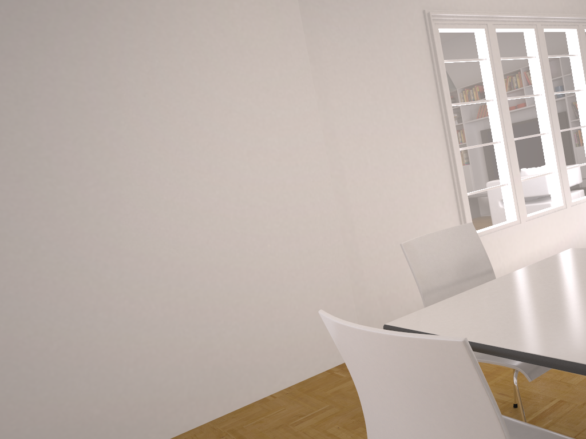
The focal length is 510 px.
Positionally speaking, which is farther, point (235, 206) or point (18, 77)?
point (235, 206)

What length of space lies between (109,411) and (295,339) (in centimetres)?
118

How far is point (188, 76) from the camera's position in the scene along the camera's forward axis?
3014mm

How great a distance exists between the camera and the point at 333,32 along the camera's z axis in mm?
3834

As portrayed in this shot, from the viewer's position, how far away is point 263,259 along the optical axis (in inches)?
126

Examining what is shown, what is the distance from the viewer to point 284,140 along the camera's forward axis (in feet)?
10.9

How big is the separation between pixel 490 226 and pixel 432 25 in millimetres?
1886

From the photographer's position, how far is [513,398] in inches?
100

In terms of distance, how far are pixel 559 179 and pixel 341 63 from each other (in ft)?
9.52

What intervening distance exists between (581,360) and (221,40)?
2641 mm

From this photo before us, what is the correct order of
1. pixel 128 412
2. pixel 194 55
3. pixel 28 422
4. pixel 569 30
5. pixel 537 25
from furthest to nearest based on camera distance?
pixel 569 30 > pixel 537 25 > pixel 194 55 > pixel 128 412 > pixel 28 422

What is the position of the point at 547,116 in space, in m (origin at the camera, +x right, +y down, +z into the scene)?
(2.63, -0.96, 5.24)

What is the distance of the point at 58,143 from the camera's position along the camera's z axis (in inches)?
103

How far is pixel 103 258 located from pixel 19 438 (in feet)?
3.07

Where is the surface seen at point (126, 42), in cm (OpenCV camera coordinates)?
(-93, -93, 284)

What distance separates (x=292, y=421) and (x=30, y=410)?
1.32 metres

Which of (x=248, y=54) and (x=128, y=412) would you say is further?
(x=248, y=54)

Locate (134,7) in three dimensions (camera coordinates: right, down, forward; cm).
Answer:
(-90, -114, 287)

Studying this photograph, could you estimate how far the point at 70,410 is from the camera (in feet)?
8.46

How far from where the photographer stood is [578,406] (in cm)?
236

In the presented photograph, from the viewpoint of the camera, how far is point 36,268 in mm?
2535

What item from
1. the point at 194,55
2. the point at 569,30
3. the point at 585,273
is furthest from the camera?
the point at 569,30

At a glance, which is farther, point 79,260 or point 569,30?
point 569,30
